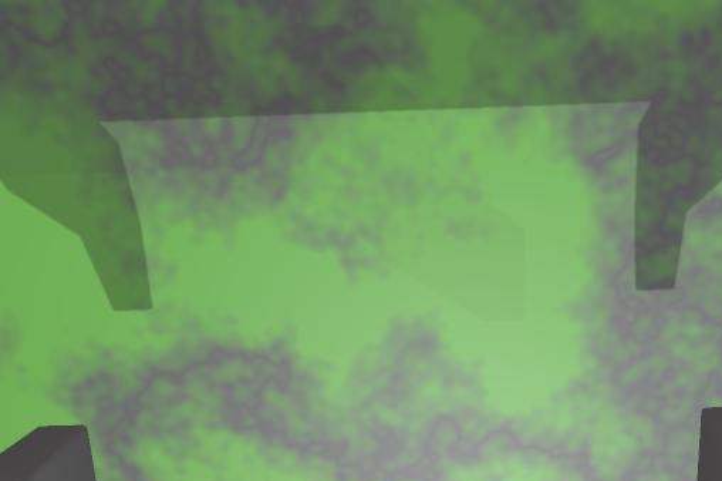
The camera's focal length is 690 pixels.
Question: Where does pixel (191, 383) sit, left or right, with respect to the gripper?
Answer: left

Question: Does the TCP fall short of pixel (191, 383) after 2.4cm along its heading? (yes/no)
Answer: yes

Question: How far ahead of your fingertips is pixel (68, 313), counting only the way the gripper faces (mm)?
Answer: ~34mm

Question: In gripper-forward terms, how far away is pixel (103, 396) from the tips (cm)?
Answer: ~3.4cm

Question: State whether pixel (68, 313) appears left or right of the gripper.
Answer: left

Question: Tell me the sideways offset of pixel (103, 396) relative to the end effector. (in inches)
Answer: left 2.5in

